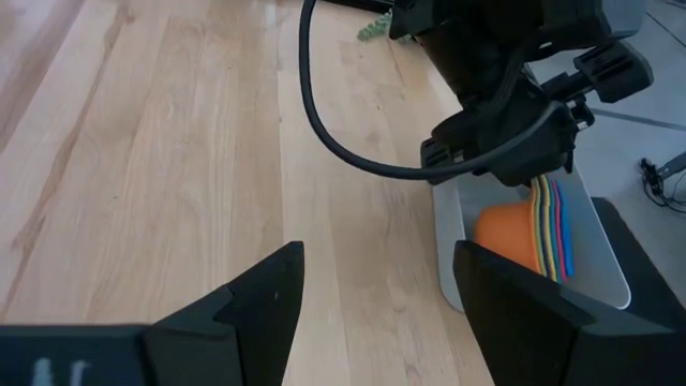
1. Of the nested measuring cups at 537,238 and pixel 60,266, which has the smaller depth?
pixel 60,266
2. what is distance of the basket at 600,267 to the camera
[centimetres] Roughly is fine.
31
3. Which object lies further away from the lens, pixel 289,113 or pixel 668,176?
pixel 668,176
